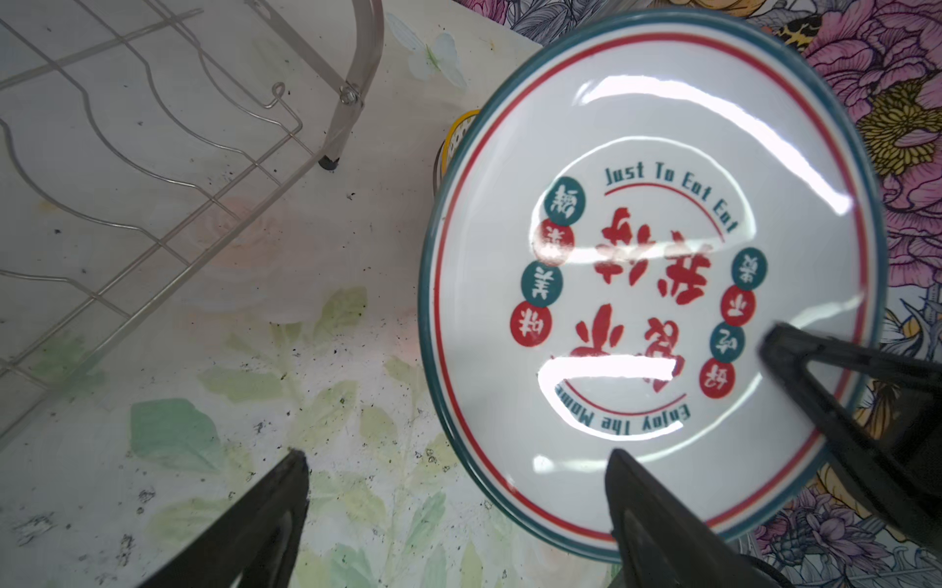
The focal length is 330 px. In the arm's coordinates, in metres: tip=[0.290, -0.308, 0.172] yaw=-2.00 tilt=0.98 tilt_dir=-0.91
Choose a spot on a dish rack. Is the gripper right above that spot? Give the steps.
Dish rack: at (145, 135)
Going straight down, the gripper lands at: (321, 440)
Offset right in the picture ~ -0.133 m
Offset up in the picture ~ 0.176 m
Picture right, in the arm's axes = (cos(yaw), sin(yaw)) = (cos(-2.00), sin(-2.00)) = (-0.416, -0.909)
Picture up, in the arm's axes = (-sin(yaw), cos(yaw)) = (0.909, -0.416)
Move = offset right * picture right + offset up * picture up = -0.133 * (-0.416, -0.909) + 0.176 * (0.909, -0.416) = (0.215, 0.048) m
Goal = tip + move = (0.290, -0.308) + (0.215, 0.048) = (0.505, -0.260) m
Length of the move = sqrt(0.215**2 + 0.048**2) = 0.220 m
Lined up (within 0.02 m)? 0.220 >= 0.02, so no
